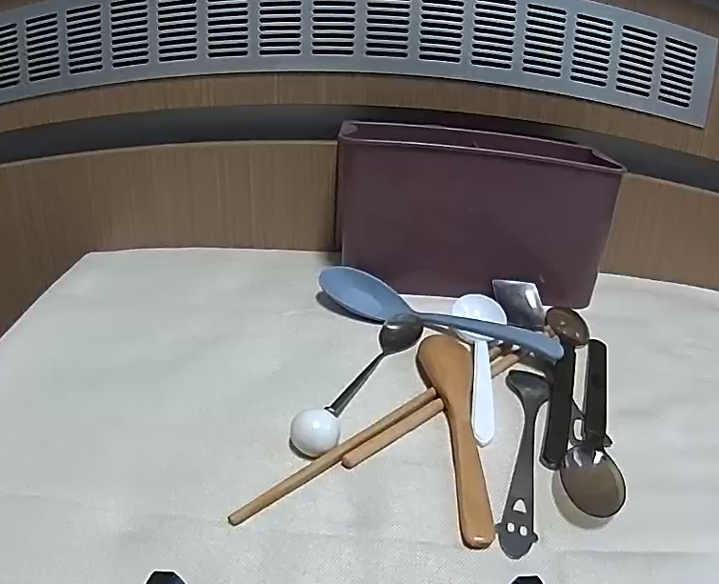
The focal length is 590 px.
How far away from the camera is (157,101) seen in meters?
0.42

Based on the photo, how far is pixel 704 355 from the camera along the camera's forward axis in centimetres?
35.7

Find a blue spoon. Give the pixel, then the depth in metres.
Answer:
(366, 294), 0.372 metres

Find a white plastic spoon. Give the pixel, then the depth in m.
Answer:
[480,356], 0.316 m

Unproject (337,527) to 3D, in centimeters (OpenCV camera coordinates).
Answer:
(-0.8, 9.1, 21.5)

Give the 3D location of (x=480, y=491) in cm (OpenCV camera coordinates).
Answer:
(5.1, 8.2, 23.1)

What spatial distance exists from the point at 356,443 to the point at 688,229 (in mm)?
368

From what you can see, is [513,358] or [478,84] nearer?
[513,358]

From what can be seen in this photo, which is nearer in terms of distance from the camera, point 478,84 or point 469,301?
point 469,301

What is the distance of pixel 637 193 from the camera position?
17.41 inches

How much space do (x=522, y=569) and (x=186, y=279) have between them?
305mm

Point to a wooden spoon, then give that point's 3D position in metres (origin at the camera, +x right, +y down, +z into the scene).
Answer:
[461,432], at (0.048, 0.064, 0.263)

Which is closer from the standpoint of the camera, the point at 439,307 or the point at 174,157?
the point at 439,307

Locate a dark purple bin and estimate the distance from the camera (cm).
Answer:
(475,209), 37.3 cm

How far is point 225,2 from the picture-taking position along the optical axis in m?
0.39

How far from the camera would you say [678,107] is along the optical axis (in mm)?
407

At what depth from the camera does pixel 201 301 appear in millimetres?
379

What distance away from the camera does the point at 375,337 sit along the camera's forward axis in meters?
0.35

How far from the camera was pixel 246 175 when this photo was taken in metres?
0.45

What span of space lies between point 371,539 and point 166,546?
8.0 cm

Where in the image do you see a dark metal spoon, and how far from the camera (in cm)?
(594, 485), 23.4 cm

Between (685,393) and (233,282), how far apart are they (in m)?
0.31
